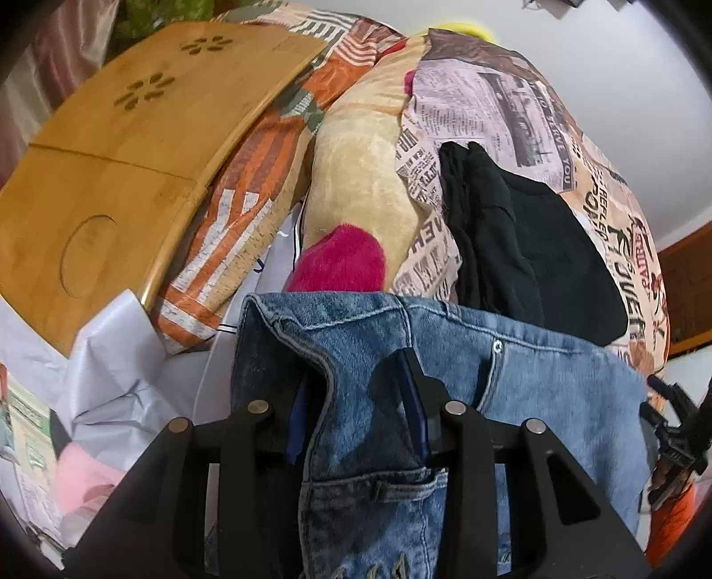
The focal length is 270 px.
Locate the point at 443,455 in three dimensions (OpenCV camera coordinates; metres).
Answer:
(0.023, 0.045, 0.061)

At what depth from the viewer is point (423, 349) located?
0.126 meters

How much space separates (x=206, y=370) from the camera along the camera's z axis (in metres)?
0.165

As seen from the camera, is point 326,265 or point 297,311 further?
point 326,265

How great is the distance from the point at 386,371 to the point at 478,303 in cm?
10.7

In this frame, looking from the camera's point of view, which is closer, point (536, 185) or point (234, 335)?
point (234, 335)

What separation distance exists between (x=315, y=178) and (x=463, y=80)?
0.952ft

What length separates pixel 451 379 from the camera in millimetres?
131

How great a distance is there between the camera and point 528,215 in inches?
9.87

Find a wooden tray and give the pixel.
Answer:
(111, 169)

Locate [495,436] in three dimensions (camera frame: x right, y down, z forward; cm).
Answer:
(4.1, 4.4, 6.4)

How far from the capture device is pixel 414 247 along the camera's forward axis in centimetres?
14.8

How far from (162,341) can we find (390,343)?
17.7 cm

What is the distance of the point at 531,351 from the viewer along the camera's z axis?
149mm

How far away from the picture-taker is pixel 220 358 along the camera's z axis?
17.0cm

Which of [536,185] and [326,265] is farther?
[536,185]

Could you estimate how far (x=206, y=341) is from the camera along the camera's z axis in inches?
7.85

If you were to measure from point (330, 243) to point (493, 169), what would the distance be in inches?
8.02
